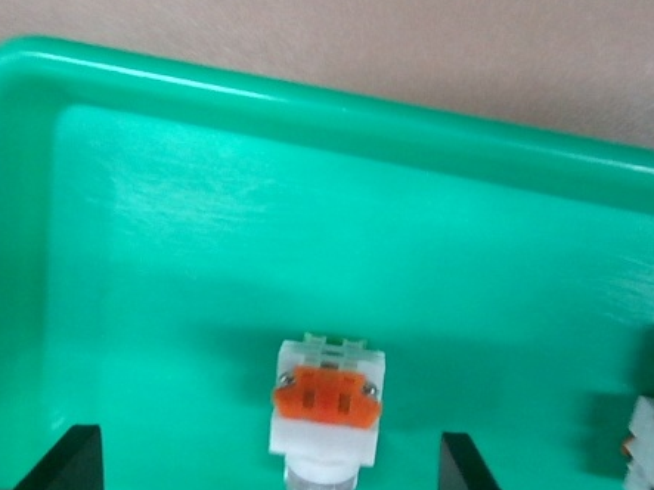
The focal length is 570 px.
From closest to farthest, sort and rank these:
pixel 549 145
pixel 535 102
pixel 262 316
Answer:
pixel 549 145 < pixel 535 102 < pixel 262 316

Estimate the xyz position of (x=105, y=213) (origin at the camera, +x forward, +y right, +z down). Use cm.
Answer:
(21.3, -8.4, -1.2)

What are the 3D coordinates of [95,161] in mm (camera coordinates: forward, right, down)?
(208, -85, -31)

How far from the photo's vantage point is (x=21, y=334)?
0.221 m

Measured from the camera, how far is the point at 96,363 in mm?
230

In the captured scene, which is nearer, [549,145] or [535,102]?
[549,145]

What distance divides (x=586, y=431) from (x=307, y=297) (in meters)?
0.117

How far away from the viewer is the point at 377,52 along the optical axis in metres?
0.190

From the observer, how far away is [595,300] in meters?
0.204

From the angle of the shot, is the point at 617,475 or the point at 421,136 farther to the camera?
the point at 617,475

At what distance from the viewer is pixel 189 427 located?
234 mm

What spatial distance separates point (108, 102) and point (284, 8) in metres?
0.068

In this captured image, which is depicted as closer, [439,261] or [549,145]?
[549,145]

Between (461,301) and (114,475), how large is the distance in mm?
166

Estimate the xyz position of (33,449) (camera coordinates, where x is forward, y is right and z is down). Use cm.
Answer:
(24.1, -12.7, 8.9)

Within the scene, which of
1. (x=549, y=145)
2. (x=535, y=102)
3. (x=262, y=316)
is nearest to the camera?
(x=549, y=145)

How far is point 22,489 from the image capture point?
0.114 m

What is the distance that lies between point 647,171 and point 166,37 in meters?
0.158

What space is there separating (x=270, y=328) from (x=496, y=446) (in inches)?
3.89

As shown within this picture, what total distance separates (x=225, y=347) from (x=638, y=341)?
0.499ft

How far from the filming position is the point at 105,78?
0.176 meters

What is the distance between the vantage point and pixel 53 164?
209mm

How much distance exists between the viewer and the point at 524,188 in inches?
7.67
